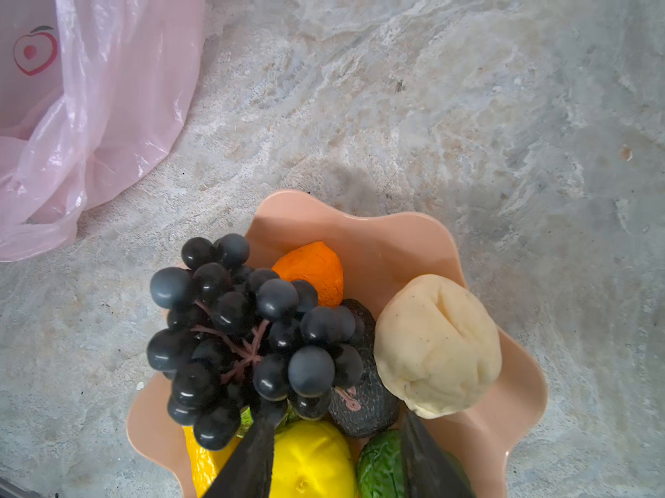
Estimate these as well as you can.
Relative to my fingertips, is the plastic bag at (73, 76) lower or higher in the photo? Higher.
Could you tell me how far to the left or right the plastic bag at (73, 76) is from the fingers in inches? Left 6.8 in.
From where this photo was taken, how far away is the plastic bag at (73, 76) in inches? Roughly 7.5 in.
